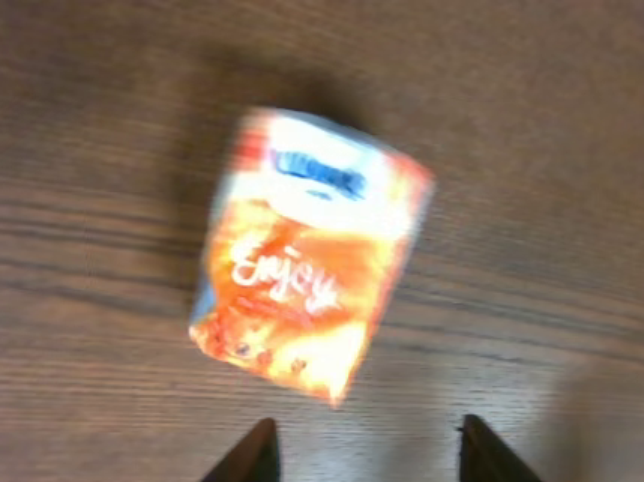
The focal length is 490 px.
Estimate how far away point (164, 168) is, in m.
0.151
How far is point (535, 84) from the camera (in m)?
0.189
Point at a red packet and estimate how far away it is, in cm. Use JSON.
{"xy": [323, 195], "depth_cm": 14.2}
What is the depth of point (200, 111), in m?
0.151
